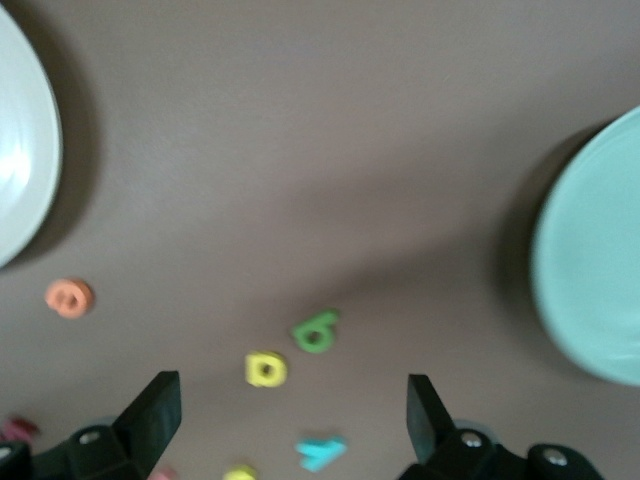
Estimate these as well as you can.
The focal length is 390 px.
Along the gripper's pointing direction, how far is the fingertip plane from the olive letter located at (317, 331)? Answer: Approximately 116 mm
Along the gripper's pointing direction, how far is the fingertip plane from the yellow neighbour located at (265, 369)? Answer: Approximately 120 mm
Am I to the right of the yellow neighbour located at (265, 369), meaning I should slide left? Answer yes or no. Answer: Yes
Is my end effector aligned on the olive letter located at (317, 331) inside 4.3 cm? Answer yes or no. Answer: Yes
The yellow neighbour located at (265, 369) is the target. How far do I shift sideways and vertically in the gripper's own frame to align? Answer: Left by 31 mm, then down by 50 mm
